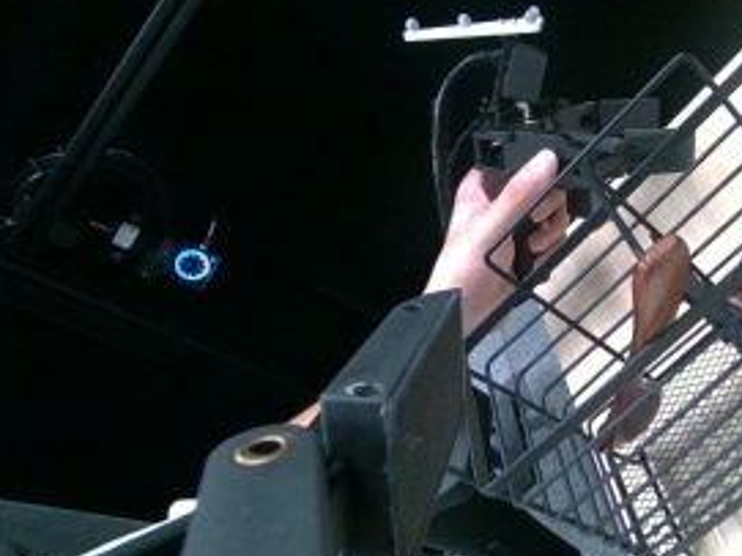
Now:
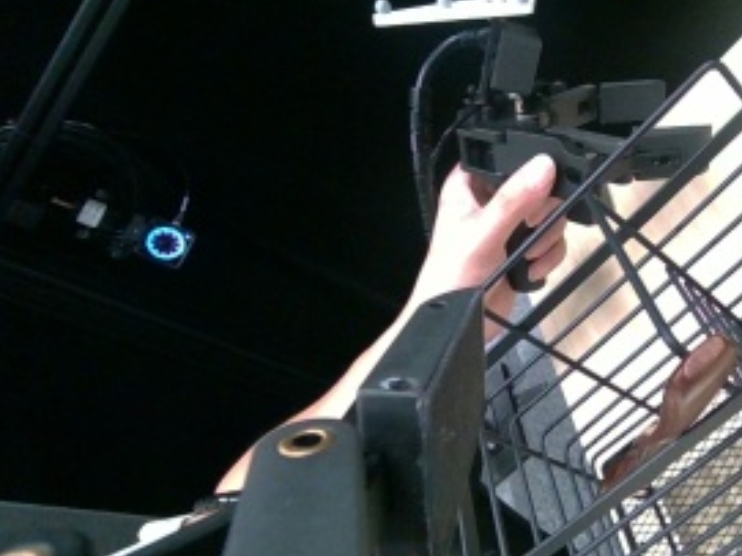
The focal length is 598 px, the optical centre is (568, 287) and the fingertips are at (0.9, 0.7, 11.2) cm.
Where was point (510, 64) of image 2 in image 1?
[519, 76]
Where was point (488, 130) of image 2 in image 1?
[500, 131]
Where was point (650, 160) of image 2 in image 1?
[641, 156]
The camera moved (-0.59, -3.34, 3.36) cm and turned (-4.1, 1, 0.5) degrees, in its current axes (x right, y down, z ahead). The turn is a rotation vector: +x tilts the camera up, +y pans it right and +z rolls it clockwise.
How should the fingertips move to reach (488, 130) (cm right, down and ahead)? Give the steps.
Same point in image 1: (500, 131)
Lens distortion: small
Corrected for the turn = (500, 131) rotated by (4.1, -1, -0.5) degrees = (486, 85)
Parallax in y = 85 - 130 = -45 px
Pixels from centre = 85 - 287 = -202 px
Depth = (focal length * move down - pixels from centre * move ahead) / parallax = (598 * (-3.34) - (-202) * 3.36) / (-45) = (-1997.32 - (-678.72)) / (-45) = -1318.6 / (-45) = 29.3 cm
Right of the camera = (x - centre x) * depth / focal length = (488 - 568) * 29.3 / 598 = -3.9 cm
Down from the camera = (y - centre y) * depth / focal length = (130 - 287) * 29.3 / 598 = -7.7 cm
Offset = (right, down, depth) - fingertips = (-3.9, -7.7, 29.3) - (0.9, 0.7, 11.2) = (-4.8, -8.4, 18.1) cm
Between the fingers? no
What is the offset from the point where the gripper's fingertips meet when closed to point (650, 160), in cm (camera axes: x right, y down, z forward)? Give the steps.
Same point in image 1: (641, 156)
Lens distortion: small
Corrected for the turn = (641, 156) rotated by (4.1, -1, -0.5) degrees = (630, 110)
Parallax in y = 110 - 160 = -50 px
Pixels from centre = 110 - 287 = -177 px
Depth = (focal length * move down - pixels from centre * move ahead) / parallax = (598 * (-3.34) - (-177) * 3.36) / (-50) = (-1997.32 - (-594.72)) / (-50) = -1402.6 / (-50) = 28.1 cm
Right of the camera = (x - centre x) * depth / focal length = (650 - 568) * 28.1 / 598 = 3.9 cm
Down from the camera = (y - centre y) * depth / focal length = (160 - 287) * 28.1 / 598 = -6.0 cm
Offset = (right, down, depth) - fingertips = (3.9, -6.0, 28.1) - (0.9, 0.7, 11.2) = (3.0, -6.7, 16.9) cm
Between the fingers? no
